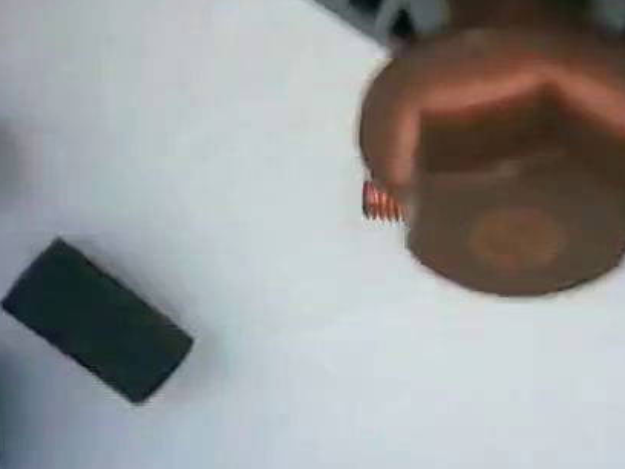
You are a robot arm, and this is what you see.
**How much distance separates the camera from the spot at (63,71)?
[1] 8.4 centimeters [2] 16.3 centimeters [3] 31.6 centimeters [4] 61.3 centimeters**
3

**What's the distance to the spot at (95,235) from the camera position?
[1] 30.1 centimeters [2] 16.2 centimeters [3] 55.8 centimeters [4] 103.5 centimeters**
1

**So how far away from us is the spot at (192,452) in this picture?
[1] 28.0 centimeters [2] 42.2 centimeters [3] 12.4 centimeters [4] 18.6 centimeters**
1

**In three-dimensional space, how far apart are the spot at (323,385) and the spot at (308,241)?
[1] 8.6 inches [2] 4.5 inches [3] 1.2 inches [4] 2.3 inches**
4

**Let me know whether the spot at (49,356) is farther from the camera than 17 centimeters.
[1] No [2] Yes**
2

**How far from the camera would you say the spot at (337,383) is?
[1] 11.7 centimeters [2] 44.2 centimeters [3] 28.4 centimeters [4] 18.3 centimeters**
3

